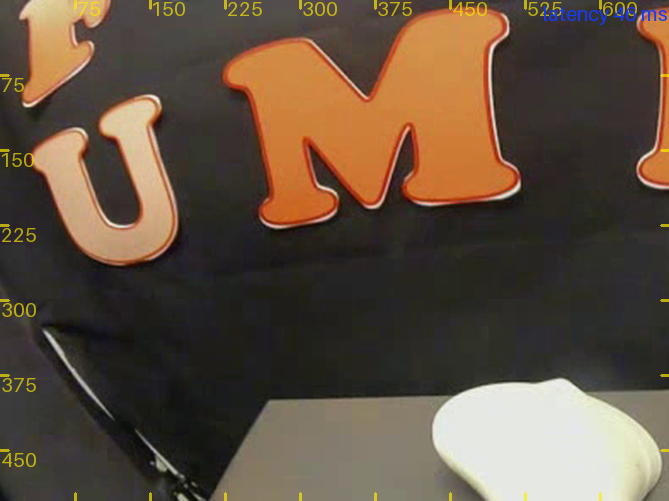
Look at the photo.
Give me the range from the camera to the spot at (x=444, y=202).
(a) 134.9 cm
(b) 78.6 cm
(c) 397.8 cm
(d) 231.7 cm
(b)
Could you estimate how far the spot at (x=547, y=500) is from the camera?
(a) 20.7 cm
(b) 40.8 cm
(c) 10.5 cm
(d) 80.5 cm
(a)
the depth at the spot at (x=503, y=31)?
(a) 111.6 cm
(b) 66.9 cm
(b)
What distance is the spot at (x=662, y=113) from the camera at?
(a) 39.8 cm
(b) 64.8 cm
(b)
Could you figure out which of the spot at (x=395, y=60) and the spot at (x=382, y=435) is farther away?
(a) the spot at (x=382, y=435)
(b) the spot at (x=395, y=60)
(b)
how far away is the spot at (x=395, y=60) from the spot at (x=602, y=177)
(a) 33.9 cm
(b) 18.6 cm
(a)
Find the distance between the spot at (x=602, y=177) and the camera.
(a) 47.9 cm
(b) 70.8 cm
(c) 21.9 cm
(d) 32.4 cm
(b)
